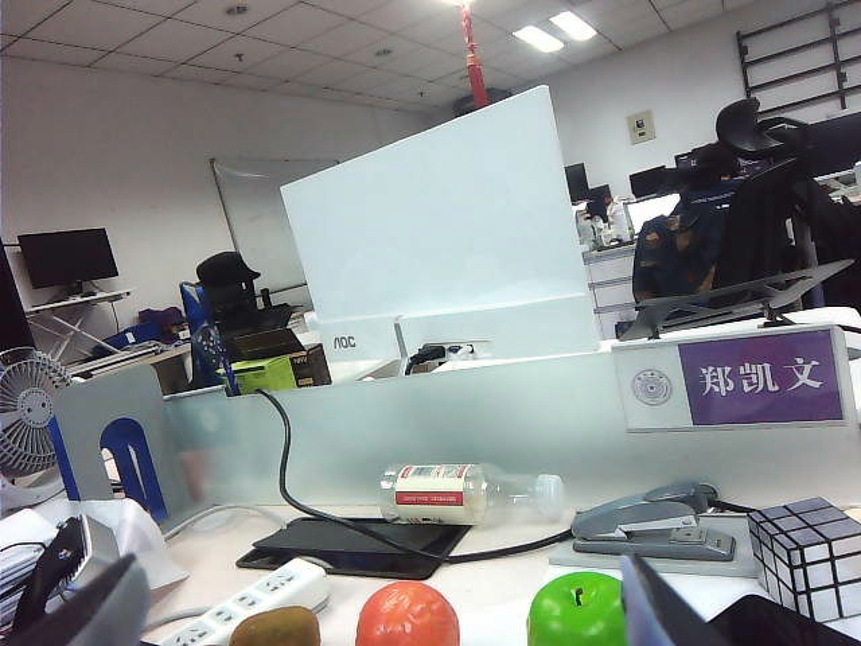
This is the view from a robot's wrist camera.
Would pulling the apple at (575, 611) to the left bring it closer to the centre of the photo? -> yes
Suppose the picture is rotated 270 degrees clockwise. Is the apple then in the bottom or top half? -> top
